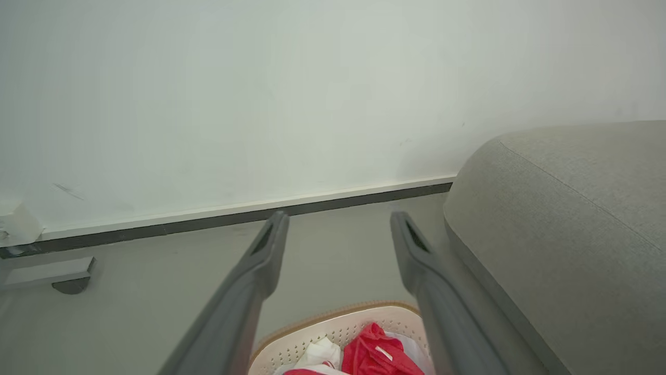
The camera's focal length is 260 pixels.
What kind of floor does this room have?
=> The room has a smooth, plain grey floor.
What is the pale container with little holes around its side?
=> It looks like a laundry basket.
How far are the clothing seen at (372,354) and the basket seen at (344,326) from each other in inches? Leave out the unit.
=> 2.3
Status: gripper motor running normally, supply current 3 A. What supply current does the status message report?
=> The status message reports a supply current of 3 A.
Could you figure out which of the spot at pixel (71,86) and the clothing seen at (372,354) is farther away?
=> spot at pixel (71,86)
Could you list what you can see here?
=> I can see a white wall with a skirting board, a grey floor, a grey upholstered piece of furniture, a basket holding red and white fabric, a pale object on the floor at the left, and two gripper fingers.
